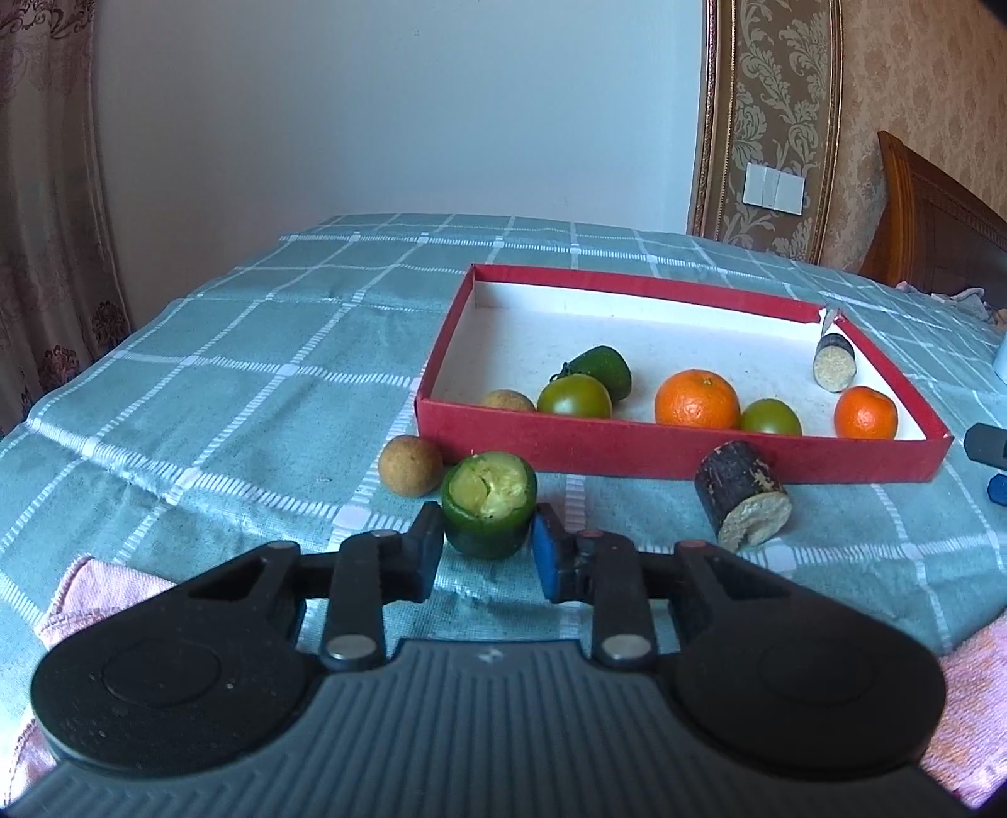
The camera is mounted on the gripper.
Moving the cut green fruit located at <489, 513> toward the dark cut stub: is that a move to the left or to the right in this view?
Right
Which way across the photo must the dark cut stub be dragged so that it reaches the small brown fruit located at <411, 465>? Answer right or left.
Left
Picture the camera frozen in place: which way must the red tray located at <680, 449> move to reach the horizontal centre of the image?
Left
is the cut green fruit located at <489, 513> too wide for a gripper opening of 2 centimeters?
Yes
